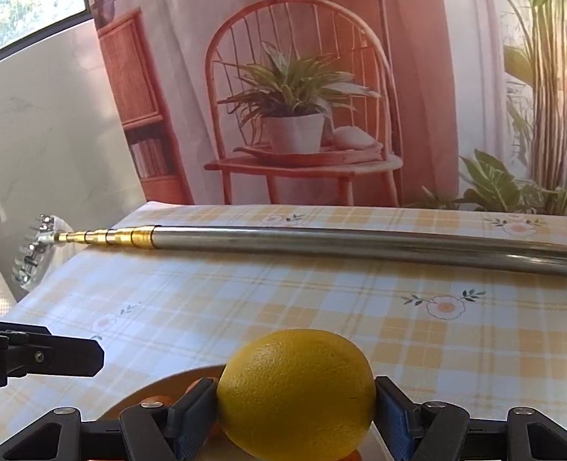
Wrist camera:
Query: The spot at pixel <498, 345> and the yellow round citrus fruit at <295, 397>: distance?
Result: 20.4 cm
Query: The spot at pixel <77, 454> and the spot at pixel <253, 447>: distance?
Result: 6.5 cm
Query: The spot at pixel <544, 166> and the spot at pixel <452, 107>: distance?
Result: 19.7 cm
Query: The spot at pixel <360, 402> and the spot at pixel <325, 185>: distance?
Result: 75.1 cm
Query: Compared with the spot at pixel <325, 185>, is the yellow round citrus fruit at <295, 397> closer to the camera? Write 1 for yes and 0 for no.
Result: 1
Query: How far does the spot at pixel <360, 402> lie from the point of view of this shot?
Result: 11.3 cm
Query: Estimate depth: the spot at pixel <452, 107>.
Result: 65.1 cm
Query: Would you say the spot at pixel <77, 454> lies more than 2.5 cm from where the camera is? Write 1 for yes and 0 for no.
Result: 1
